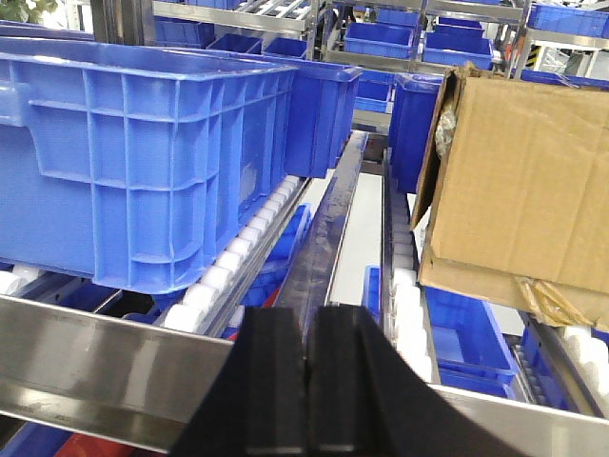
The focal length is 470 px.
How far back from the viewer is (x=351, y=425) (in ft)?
0.256

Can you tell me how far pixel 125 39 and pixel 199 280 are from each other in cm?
77.1

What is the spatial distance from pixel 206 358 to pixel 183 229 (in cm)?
11.3

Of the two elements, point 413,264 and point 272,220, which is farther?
point 272,220

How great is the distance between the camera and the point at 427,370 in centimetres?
34.3

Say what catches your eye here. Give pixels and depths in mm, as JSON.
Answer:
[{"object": "blue crate", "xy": [134, 153], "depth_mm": 333}, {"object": "cardboard box", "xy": [519, 182], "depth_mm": 402}]

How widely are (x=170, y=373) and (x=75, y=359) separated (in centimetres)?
6.6

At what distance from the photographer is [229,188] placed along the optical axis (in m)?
0.469

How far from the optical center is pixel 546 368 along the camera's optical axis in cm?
44.7

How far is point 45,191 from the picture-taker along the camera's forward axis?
35.8 centimetres

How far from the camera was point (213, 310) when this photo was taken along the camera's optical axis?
39.6 centimetres

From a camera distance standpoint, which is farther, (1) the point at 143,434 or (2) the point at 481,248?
(2) the point at 481,248

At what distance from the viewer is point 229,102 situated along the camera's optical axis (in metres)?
0.414

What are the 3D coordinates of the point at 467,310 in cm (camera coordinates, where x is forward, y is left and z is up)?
(124.7, -41.8, -26.1)

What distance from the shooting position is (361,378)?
8.9cm

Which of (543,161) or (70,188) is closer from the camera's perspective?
(70,188)

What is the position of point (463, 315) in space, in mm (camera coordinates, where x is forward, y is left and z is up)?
(1272, -417, -279)

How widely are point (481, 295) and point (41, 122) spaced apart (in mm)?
389
